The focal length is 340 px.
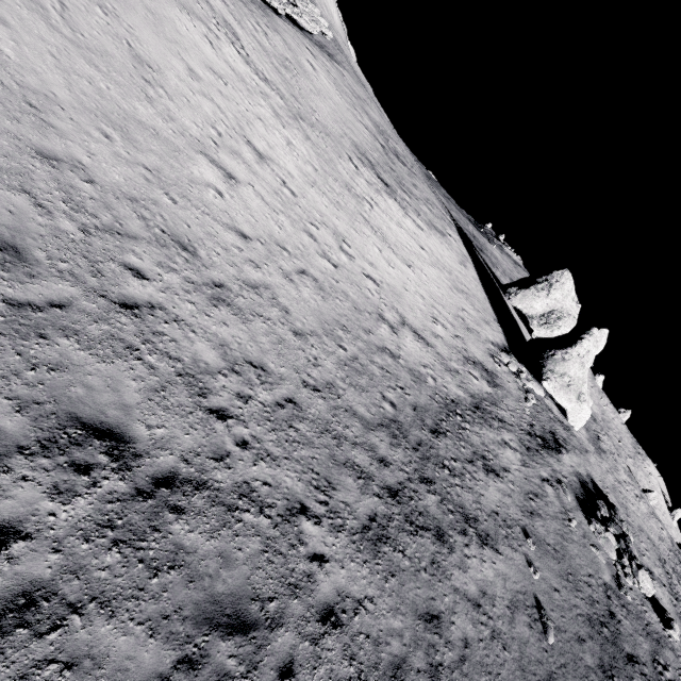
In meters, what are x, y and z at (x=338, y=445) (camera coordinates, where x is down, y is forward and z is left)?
(3.24, 10.52, 0.05)

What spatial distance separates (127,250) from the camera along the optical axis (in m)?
8.62

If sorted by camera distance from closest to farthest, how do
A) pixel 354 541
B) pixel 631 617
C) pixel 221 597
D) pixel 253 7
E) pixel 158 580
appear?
pixel 158 580, pixel 221 597, pixel 354 541, pixel 631 617, pixel 253 7

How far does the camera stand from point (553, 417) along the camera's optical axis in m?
24.6

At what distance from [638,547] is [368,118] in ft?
124

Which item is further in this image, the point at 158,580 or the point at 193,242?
the point at 193,242

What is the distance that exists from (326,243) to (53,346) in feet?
38.9

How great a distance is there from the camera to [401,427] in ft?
43.1

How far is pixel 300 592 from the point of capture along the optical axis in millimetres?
7301

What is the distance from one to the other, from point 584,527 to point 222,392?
2017 centimetres

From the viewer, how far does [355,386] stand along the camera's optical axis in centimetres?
1265

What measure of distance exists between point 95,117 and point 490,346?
23726 mm

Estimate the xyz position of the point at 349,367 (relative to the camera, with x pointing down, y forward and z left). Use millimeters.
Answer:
(1037, 13008, -346)

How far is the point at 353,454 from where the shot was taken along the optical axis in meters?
10.7

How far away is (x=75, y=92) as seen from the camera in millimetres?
9531

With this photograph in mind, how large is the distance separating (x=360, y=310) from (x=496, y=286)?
26539 mm

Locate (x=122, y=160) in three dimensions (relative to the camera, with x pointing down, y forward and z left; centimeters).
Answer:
(-518, 978, 625)

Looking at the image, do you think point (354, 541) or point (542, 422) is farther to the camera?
point (542, 422)

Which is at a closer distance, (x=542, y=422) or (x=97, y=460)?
(x=97, y=460)

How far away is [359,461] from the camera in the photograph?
10727 mm

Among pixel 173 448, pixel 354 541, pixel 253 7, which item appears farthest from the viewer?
pixel 253 7

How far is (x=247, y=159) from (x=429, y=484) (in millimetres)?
15003

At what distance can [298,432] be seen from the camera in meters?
9.71
